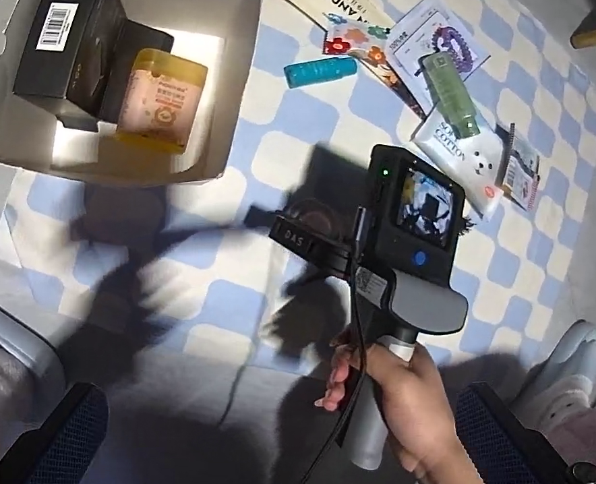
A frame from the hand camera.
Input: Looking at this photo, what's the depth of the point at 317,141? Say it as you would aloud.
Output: thirty-nine centimetres
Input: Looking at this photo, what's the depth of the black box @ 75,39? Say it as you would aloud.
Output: twenty centimetres
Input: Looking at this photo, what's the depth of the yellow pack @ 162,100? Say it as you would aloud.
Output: twenty-eight centimetres
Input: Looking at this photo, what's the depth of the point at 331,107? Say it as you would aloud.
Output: thirty-nine centimetres
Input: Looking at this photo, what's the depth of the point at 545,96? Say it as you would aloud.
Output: forty-eight centimetres
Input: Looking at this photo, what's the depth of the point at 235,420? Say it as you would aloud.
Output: forty-two centimetres
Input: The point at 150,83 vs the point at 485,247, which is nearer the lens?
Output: the point at 150,83
